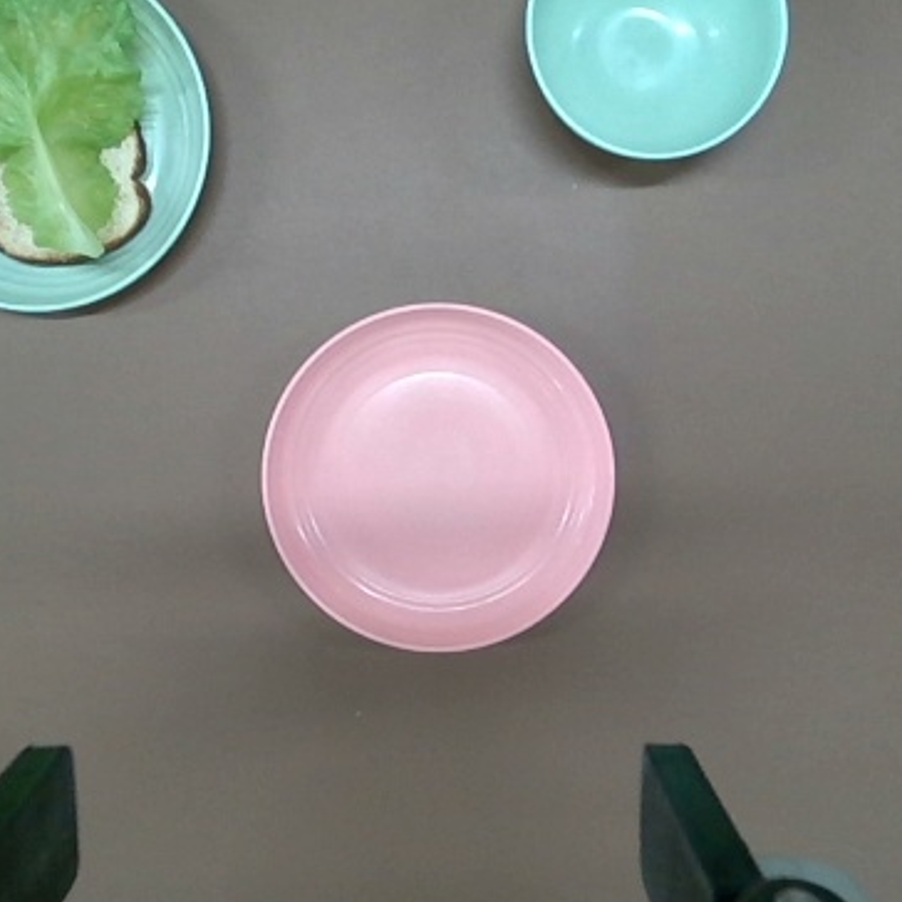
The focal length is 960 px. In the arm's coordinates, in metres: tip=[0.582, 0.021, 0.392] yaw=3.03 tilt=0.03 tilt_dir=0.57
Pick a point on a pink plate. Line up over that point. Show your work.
Pink plate: at (439, 444)
Spot straight below the gripper: (419, 440)
Offset right in the image: about 0.011 m
Offset up in the image: about -0.004 m
Image right, in the arm's axes = (cos(yaw), sin(yaw)) = (cos(3.03), sin(3.03)) = (-0.994, 0.111)
Image up, in the arm's axes = (-sin(yaw), cos(yaw)) = (-0.111, -0.994)
Move = offset right * image right + offset up * image up = 0.011 * (-0.994, 0.111) + (-0.004) * (-0.111, -0.994) = (-0.010, 0.005) m
Target = tip + move = (0.582, 0.021) + (-0.010, 0.005) = (0.572, 0.026) m
Distance to move = sqrt((-0.010)^2 + 0.005^2) = 0.011 m
Lined up already (within 0.02 m)? 0.011 < 0.02, so yes
